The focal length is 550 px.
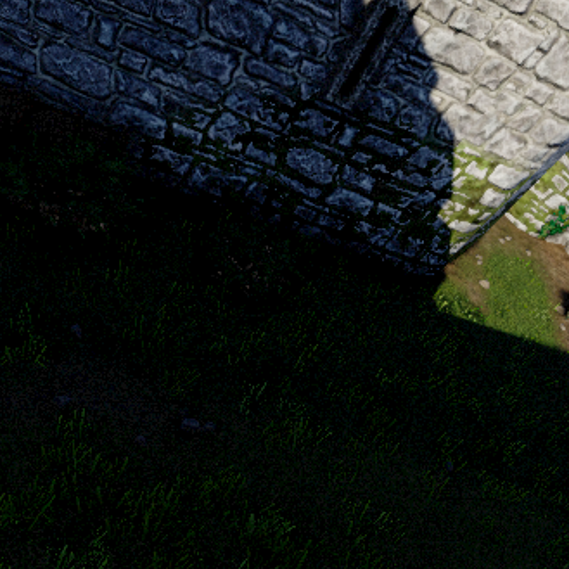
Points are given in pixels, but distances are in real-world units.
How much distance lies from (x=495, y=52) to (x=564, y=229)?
35.2 feet

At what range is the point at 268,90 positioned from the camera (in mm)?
11172

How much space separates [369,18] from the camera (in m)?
10.2

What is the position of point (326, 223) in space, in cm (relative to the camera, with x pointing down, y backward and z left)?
(-139, -1369, -99)

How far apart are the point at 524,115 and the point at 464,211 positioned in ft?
8.37

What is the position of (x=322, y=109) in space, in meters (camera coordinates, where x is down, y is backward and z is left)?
(-3.43, -11.51, -0.75)

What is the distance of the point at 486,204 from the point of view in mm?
13412

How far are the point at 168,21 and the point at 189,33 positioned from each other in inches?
15.7

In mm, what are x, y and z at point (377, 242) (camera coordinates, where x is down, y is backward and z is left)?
(-966, -14199, -2339)

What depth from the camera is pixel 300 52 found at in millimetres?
10664

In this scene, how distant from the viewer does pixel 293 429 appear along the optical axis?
32.0 ft

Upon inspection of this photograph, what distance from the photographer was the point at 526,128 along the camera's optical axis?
1198 centimetres

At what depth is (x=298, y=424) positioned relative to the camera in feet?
32.5

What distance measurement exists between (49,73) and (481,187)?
940cm

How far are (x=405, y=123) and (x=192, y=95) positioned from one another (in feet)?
14.2

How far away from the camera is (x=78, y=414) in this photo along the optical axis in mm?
8001

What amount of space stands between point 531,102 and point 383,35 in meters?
3.47

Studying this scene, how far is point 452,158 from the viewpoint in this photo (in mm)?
12437
